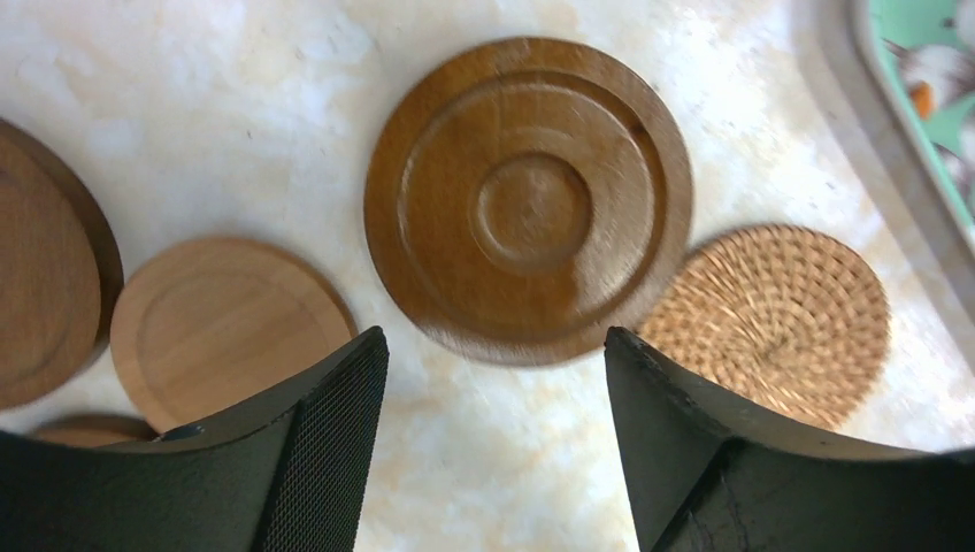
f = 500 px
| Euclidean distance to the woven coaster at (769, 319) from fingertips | 109 mm |
